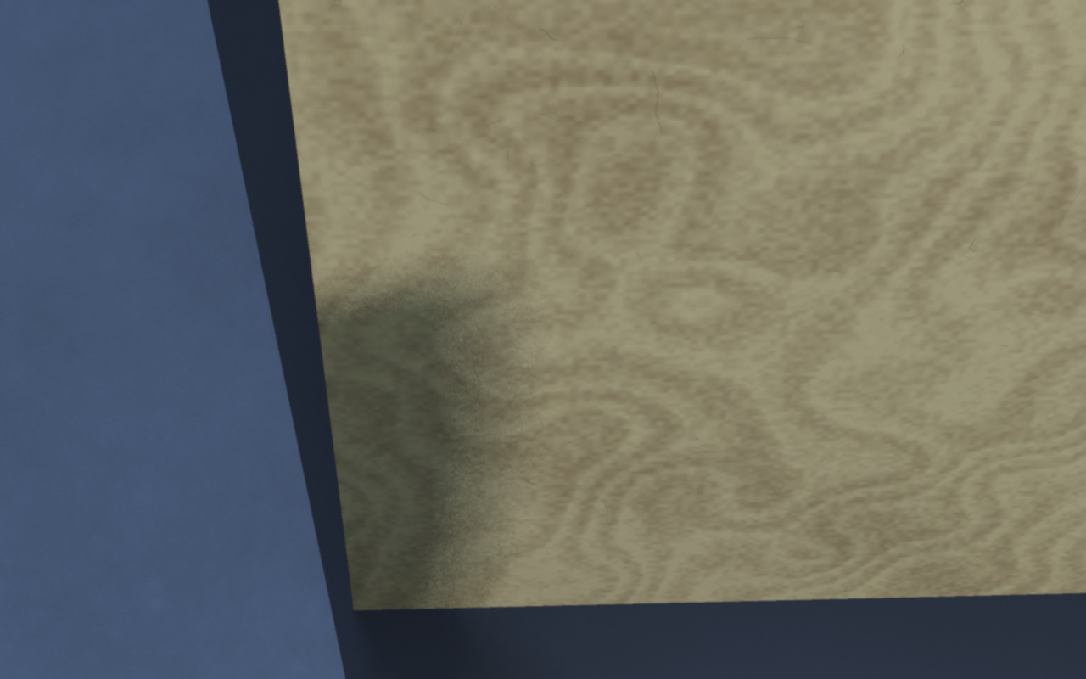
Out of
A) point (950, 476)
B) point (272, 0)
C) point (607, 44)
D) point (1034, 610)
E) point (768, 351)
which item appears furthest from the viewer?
point (272, 0)

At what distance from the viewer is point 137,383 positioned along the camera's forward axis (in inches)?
16.56

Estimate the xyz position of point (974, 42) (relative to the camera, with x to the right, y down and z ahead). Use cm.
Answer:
(5.6, -3.8, 25.5)

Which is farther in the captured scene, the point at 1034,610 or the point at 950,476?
the point at 1034,610

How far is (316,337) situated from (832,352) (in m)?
0.145

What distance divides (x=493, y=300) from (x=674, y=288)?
0.090ft

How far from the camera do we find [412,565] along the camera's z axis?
378mm

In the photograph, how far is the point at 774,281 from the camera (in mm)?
300

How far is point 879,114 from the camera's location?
0.877ft

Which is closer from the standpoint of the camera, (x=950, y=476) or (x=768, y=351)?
(x=768, y=351)

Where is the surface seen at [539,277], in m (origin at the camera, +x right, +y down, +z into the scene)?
(-0.001, -0.009, 0.297)

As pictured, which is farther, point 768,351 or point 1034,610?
point 1034,610

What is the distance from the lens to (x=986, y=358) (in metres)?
0.322

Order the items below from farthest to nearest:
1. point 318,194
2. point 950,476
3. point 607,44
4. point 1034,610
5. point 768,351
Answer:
point 1034,610 > point 950,476 > point 768,351 > point 318,194 > point 607,44

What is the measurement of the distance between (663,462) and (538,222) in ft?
0.250

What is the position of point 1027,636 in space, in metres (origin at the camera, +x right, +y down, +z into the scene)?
(0.096, 0.059, 0.395)

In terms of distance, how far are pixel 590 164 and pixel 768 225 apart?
1.21 inches

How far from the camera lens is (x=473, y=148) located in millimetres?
270

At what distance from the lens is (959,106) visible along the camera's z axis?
267 mm

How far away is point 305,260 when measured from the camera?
17.26 inches

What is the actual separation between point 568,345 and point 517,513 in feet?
0.189

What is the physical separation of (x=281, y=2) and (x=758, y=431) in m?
0.131

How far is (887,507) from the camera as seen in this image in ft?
1.198
